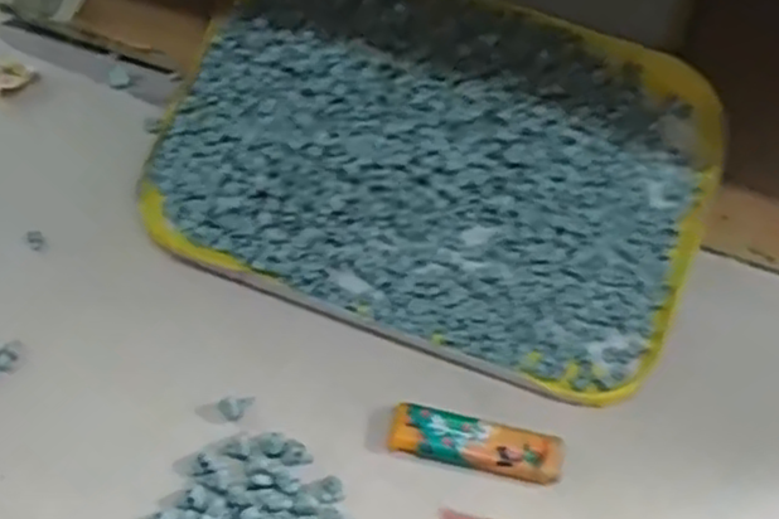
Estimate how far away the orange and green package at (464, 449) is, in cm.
39.3
